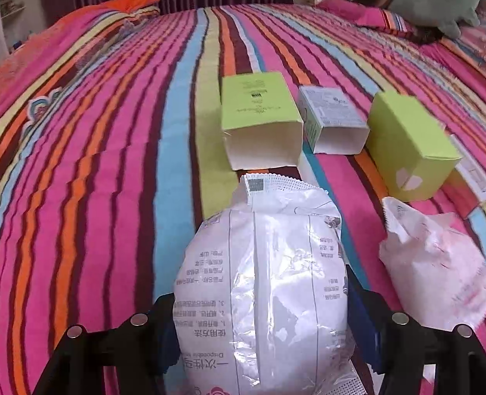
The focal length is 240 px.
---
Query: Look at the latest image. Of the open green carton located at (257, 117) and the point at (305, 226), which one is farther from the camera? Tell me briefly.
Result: Looks like the open green carton located at (257, 117).
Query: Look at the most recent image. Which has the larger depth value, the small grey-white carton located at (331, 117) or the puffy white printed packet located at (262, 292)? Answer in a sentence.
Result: The small grey-white carton is further.
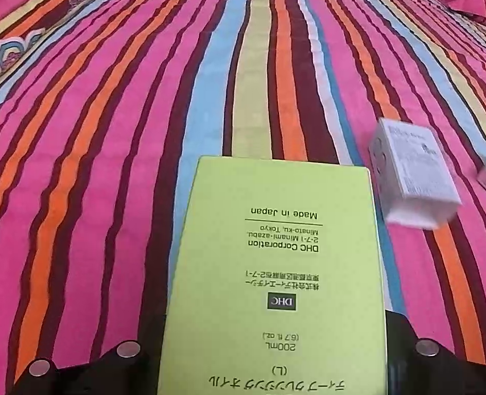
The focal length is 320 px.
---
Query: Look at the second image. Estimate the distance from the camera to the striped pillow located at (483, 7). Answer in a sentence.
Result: The striped pillow located at (483, 7) sits about 56.1 centimeters away.
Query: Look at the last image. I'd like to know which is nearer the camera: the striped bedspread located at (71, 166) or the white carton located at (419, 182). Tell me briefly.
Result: The white carton, it seems.
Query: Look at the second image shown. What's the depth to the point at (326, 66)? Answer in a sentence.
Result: It's about 30.8 centimeters away.
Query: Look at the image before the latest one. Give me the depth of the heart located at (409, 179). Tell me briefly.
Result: 14.3 centimeters.
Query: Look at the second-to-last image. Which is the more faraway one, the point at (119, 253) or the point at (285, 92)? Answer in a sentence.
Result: That's the point at (285, 92).
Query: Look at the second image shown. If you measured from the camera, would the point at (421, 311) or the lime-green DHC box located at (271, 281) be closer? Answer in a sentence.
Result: The lime-green DHC box located at (271, 281) sits closer.
